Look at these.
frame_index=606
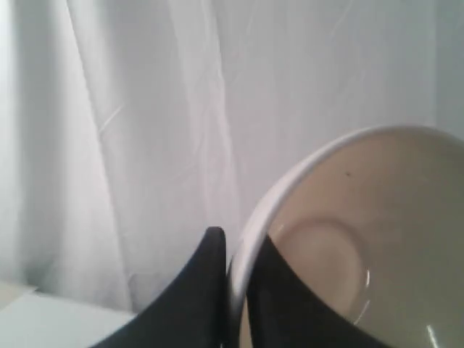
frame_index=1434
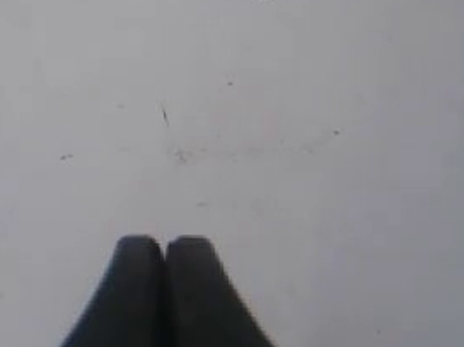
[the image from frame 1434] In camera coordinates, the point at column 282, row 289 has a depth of 0.252 meters.
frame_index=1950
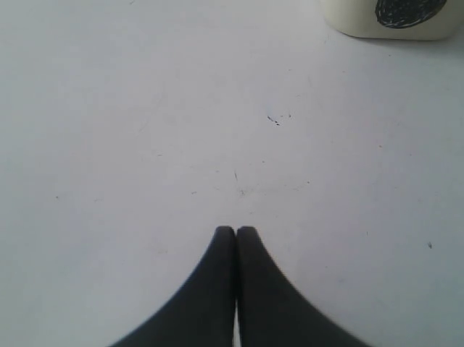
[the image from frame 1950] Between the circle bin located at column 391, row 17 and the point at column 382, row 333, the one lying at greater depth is the circle bin located at column 391, row 17.
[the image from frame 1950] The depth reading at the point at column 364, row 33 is 0.423 meters.
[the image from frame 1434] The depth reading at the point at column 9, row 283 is 0.241 meters.
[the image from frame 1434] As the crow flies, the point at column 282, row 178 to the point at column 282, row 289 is 0.042 meters.
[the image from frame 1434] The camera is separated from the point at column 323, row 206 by 0.273 meters.
